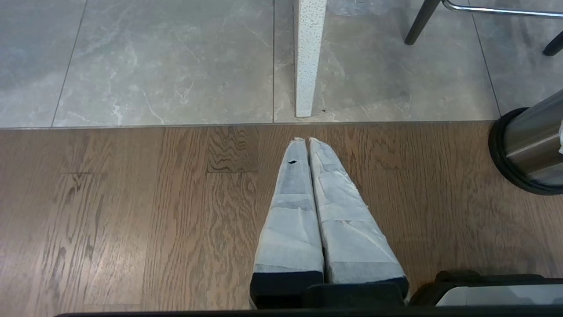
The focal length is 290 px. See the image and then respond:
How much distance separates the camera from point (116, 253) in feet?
2.23

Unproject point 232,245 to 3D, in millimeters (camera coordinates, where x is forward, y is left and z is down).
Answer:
(678, 115, 191)

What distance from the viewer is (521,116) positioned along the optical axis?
68.1cm

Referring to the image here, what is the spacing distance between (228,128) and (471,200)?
25.34 inches

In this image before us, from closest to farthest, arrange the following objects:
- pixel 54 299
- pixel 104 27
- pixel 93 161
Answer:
pixel 54 299 → pixel 93 161 → pixel 104 27

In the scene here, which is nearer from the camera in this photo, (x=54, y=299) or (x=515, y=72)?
(x=54, y=299)

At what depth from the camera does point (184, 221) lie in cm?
69.9

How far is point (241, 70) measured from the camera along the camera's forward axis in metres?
0.84

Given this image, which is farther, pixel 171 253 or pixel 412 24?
pixel 412 24

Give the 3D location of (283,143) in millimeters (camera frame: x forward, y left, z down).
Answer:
(756, -8, -55)

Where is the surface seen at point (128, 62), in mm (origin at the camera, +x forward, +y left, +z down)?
(855, 460, -310)

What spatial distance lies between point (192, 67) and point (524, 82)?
95.2 cm

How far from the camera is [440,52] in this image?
0.83 m

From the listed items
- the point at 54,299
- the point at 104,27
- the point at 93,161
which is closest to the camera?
the point at 54,299

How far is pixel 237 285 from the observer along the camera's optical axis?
2.136 ft

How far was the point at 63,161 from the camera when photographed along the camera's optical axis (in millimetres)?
757

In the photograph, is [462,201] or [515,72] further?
[515,72]

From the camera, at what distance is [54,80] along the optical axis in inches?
33.02

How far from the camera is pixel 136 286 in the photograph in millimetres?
656

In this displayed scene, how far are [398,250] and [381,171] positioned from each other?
19.3 centimetres

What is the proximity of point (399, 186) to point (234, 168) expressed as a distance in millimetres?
419

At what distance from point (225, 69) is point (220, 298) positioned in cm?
61.5

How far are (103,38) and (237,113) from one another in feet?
1.69
